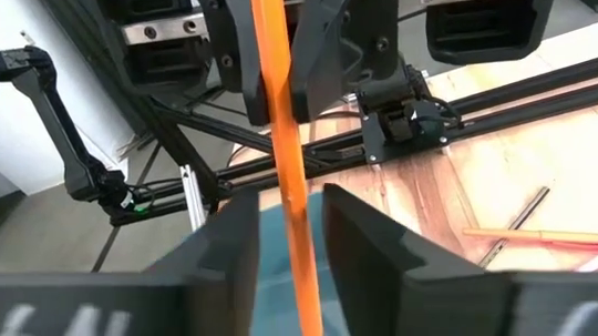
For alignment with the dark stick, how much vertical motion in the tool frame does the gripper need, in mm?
The dark stick is 208 mm down.
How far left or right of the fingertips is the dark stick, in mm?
From here, 265 mm to the right.
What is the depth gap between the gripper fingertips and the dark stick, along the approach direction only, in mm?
Around 246 mm to go.
